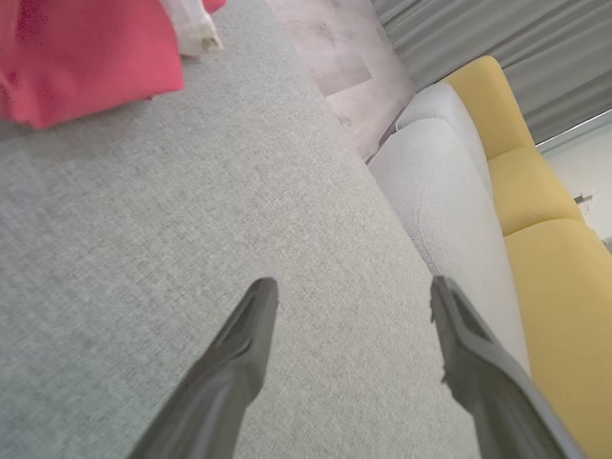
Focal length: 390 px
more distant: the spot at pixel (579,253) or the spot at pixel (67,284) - the spot at pixel (579,253)
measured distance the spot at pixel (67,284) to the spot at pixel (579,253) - 147 cm
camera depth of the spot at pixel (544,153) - 303 cm
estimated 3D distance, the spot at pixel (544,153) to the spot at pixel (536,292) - 241 cm
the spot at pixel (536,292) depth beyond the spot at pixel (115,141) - 99 cm
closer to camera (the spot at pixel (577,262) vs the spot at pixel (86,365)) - the spot at pixel (86,365)
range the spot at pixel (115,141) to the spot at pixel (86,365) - 9 cm
